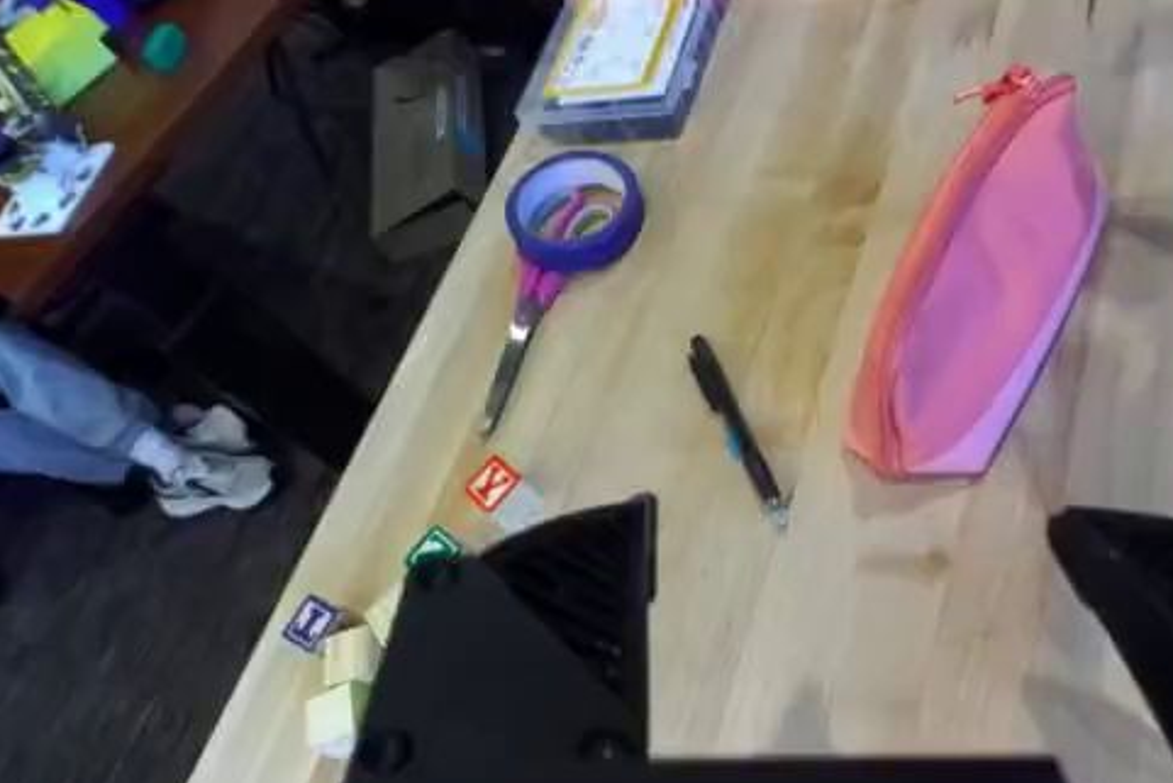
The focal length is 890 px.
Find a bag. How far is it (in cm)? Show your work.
Location: (979, 279)
Edge pixels: (900, 479), (1073, 79)
Apparent span = √((1073 - 900)² + (479 - 79)²) = 436 px
True span ≈ 22.5 cm
Depth = focal length × true span / apparent span = 890 × 22.5 / 436 = 45.9 cm
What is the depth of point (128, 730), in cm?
174.2
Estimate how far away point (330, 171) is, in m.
2.315
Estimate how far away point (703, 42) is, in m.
0.683
